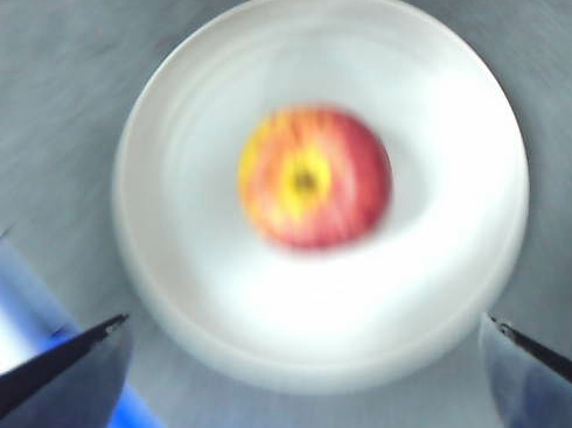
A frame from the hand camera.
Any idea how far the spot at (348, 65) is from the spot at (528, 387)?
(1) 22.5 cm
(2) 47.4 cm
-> 1
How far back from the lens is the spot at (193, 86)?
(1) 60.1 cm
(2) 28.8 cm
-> 2
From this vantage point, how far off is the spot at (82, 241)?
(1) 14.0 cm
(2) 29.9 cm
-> 2
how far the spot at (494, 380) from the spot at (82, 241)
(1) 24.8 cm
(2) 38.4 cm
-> 1
